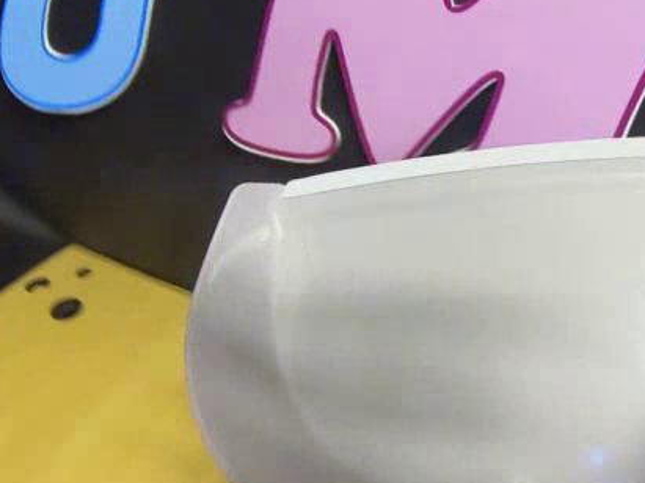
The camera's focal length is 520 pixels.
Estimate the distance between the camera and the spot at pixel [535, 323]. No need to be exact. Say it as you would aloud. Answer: thirteen centimetres
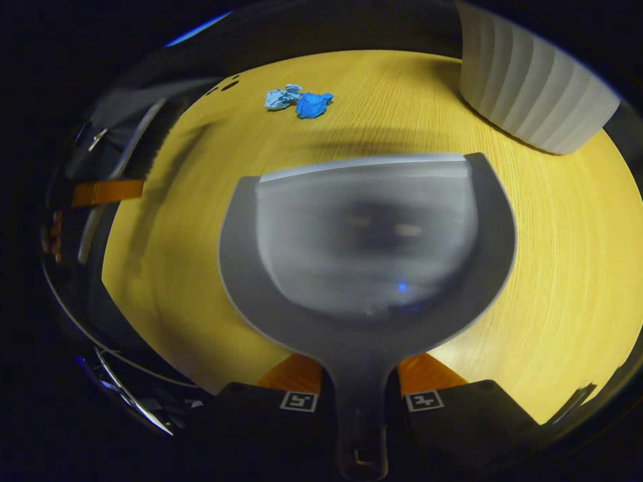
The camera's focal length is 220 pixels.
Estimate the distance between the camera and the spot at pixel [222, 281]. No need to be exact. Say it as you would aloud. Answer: thirteen centimetres
